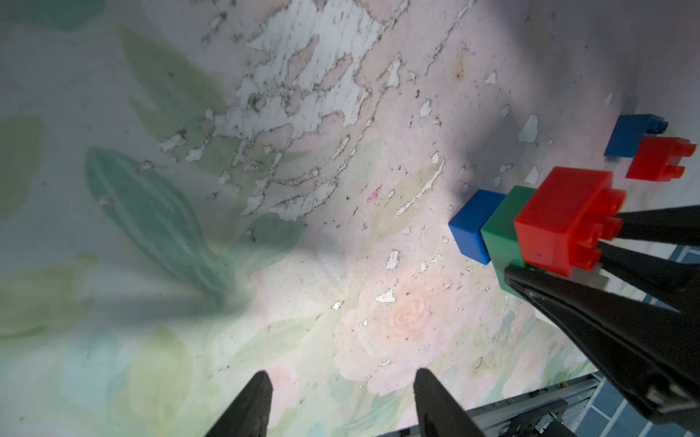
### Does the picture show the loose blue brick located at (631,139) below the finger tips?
no

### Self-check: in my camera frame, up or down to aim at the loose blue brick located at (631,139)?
up

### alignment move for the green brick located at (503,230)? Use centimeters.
8.2 centimetres to the right / 3.3 centimetres up

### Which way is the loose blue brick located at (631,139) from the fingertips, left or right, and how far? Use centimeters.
24.2 centimetres to the right

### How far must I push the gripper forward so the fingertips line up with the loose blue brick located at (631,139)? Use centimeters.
15.4 centimetres

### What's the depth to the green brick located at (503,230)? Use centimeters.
12.4 centimetres

